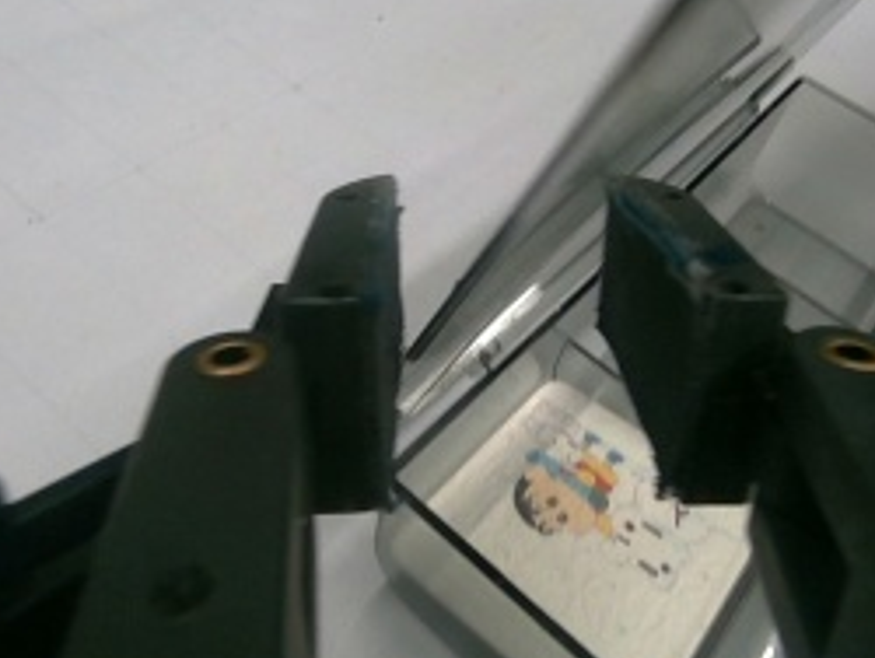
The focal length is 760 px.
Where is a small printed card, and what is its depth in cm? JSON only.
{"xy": [624, 561], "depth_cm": 15.1}
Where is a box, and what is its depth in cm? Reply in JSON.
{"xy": [582, 579], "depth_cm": 14.8}
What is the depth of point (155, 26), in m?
0.258
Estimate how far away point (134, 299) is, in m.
0.190
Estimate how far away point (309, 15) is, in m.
0.276
